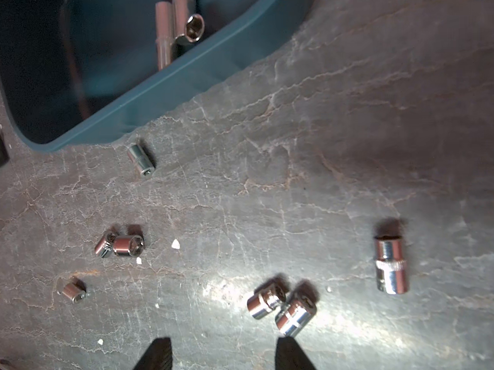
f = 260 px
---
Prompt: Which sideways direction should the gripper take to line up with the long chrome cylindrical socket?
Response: right

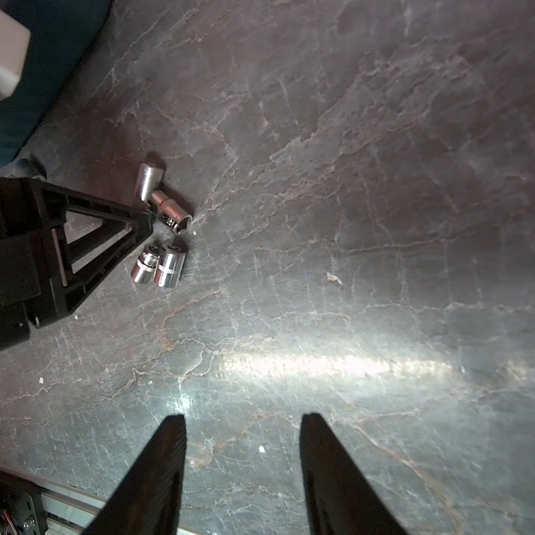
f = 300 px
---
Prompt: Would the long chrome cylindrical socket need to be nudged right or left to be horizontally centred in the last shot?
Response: right

